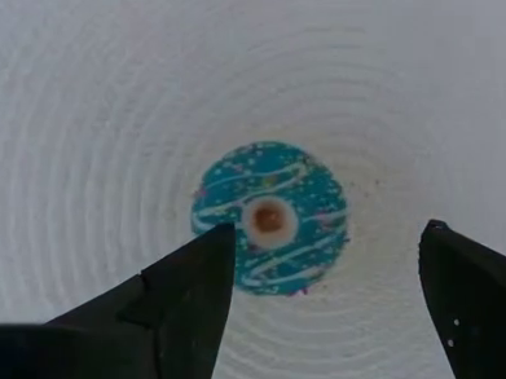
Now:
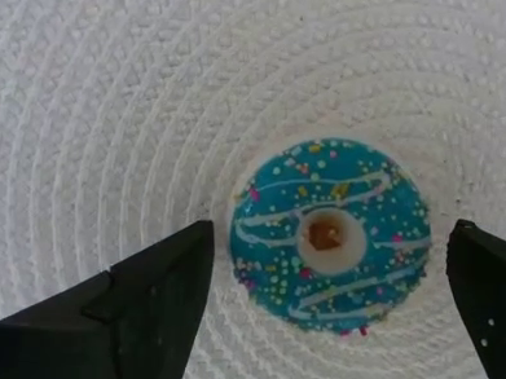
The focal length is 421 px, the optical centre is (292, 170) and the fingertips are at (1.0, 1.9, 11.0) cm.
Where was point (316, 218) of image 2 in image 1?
[259, 207]
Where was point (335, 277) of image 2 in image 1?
[277, 250]
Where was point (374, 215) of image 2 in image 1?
[298, 196]
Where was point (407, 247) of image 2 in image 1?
[327, 218]
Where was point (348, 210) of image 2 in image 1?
[279, 195]
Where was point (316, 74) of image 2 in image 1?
[246, 95]
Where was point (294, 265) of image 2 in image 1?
[242, 244]
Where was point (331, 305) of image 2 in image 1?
[276, 272]
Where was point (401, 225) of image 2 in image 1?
[320, 202]
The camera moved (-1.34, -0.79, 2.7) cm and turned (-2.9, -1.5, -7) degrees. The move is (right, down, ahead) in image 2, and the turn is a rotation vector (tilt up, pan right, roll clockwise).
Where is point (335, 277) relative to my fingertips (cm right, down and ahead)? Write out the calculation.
Match in image 1: (277, 250)
Lens distortion: small
With the camera's turn undone = (277, 250) rotated by (2.9, 1.5, 7) degrees = (280, 226)
Parallax in x = 280 - 335 = -55 px
Pixels from centre = 280 - 292 = -12 px
Depth = (focal length * move right - pixels from centre * move ahead) / parallax = (421 * (-1.34) - (-12) * 2.7) / (-55) = (-564.14 - (-32.4)) / (-55) = -531.74 / (-55) = 9.7 cm
Right of the camera = (x - centre x) * depth / focal length = (335 - 292) * 9.7 / 421 = 1.0 cm
Down from the camera = (y - centre y) * depth / focal length = (277 - 170) * 9.7 / 421 = 2.5 cm
From the fingertips = (right, down, depth) - fingertips = (1.0, 2.5, 9.7) - (1.0, 1.9, 11.0) = (0.0, 0.6, -1.3) cm
Would the fingertips close on that exact spot? yes
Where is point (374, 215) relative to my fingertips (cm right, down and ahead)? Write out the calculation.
Match in image 1: (298, 196)
Lens distortion: small
With the camera's turn undone = (298, 196) rotated by (2.9, 1.5, 7) degrees = (307, 176)
Parallax in x = 307 - 374 = -67 px
Pixels from centre = 307 - 292 = 15 px
Depth = (focal length * move right - pixels from centre * move ahead) / parallax = (421 * (-1.34) - 15 * 2.7) / (-67) = (-564.14 - 40.5) / (-67) = -604.64 / (-67) = 9.0 cm
Right of the camera = (x - centre x) * depth / focal length = (374 - 292) * 9.0 / 421 = 1.8 cm
Down from the camera = (y - centre y) * depth / focal length = (215 - 170) * 9.0 / 421 = 1.0 cm
From the fingertips = (right, down, depth) - fingertips = (1.8, 1.0, 9.0) - (1.0, 1.9, 11.0) = (0.8, -0.9, -2.0) cm
Would the fingertips close on that exact spot? maybe
